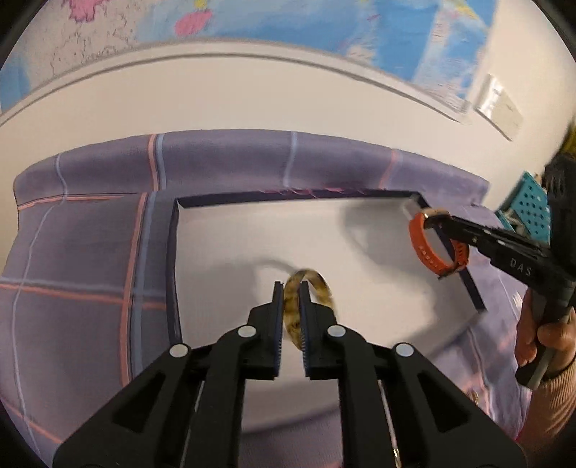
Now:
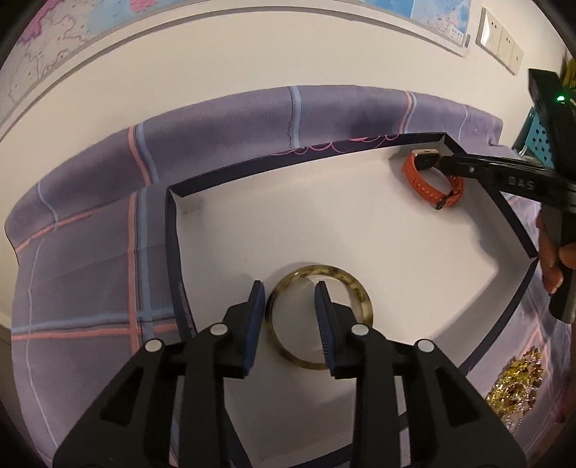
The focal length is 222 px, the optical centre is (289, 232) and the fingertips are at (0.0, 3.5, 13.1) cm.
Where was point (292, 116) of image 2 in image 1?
[287, 157]
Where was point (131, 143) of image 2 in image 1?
[150, 150]
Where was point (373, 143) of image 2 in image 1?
[347, 194]
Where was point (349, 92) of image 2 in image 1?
[340, 144]
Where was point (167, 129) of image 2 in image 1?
[181, 146]
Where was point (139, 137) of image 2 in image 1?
[157, 147]
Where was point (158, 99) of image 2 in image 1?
[180, 118]
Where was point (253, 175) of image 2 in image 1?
[245, 203]
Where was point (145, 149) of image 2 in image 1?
[160, 158]
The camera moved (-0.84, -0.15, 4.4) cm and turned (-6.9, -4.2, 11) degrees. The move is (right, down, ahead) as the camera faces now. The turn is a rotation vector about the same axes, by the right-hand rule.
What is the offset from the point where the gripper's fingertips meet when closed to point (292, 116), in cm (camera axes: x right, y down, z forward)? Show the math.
In image 1: (287, 157)
Lens distortion: too large to triangulate
Estimated depth ≈ 21.2 cm
Right of the camera ≈ 0.3 cm
Down from the camera ≈ -12.3 cm
Offset = (right, down, depth) - fingertips = (0.3, -12.3, 21.2) - (0.0, 3.5, 13.1) = (0.3, -15.8, 8.1) cm
Between the fingers? no
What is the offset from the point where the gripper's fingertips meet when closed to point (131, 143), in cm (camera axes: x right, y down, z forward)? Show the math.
In image 1: (150, 150)
Lens distortion: too large to triangulate
Estimated depth ≈ 16.6 cm
Right of the camera ≈ -15.8 cm
Down from the camera ≈ -8.9 cm
Offset = (right, down, depth) - fingertips = (-15.8, -8.9, 16.6) - (0.0, 3.5, 13.1) = (-15.8, -12.4, 3.5) cm
Between the fingers? no
